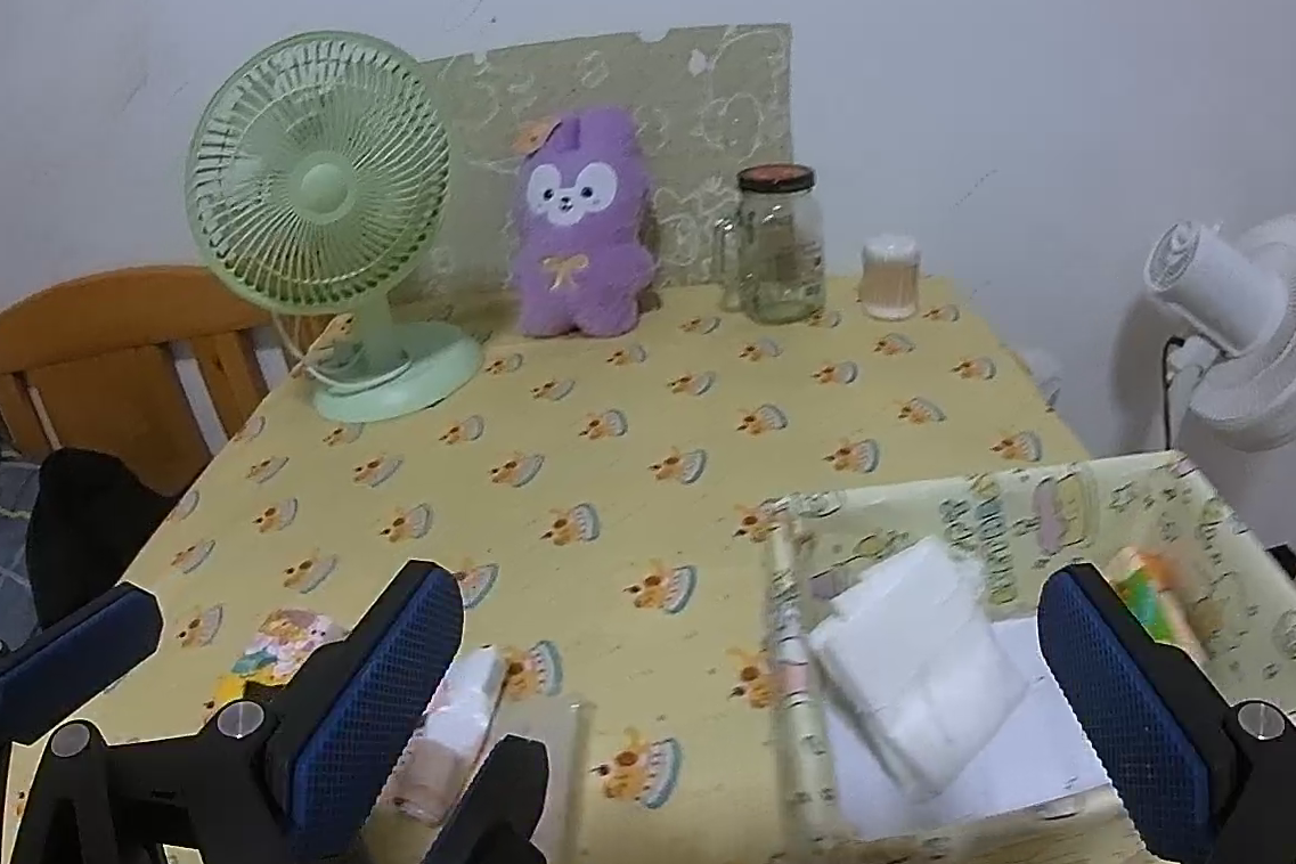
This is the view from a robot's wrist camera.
Input: Someone sees this photo directly on a screen. Which half, left or right, should they look at to find the green desk fan at pixel (322, 225)?
Output: left
Input: If this image had been mistakenly mirrored left-to-right, on which side of the green desk fan at pixel (322, 225) would the purple plush rabbit appear, right or left?
Output: left
Input: If a tool must reach the purple plush rabbit from the side facing the white standing fan at pixel (1256, 327), is that right or left, from the camera's view?
Output: right
Input: Suppose a cable pulls the green desk fan at pixel (322, 225) and the purple plush rabbit toward the lens at the same speed. Does the green desk fan at pixel (322, 225) arrive first?
Output: yes
Input: Would the white standing fan at pixel (1256, 327) have to move rightward in the picture to reach its centre?
Output: no
